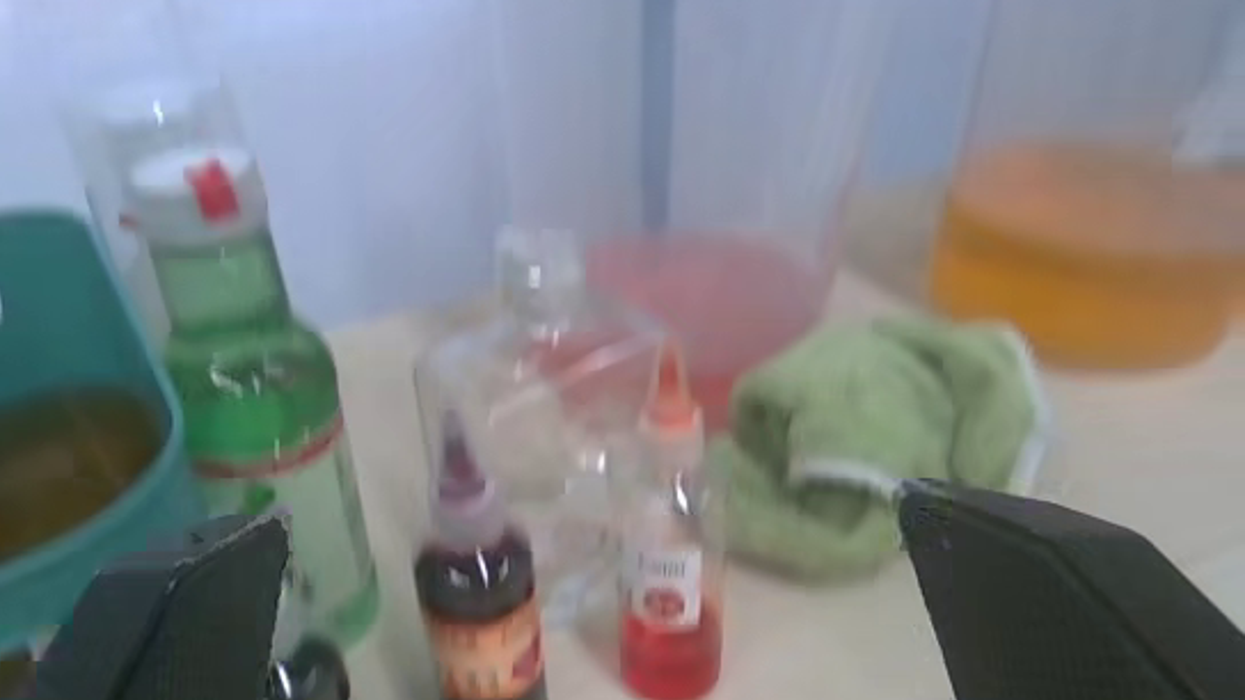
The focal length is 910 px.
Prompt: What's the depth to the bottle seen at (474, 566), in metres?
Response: 0.267 metres

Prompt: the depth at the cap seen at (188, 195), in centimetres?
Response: 26.3 centimetres

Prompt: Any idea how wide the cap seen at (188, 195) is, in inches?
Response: 1.6 inches

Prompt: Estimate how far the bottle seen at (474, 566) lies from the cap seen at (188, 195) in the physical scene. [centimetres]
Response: 13.7 centimetres

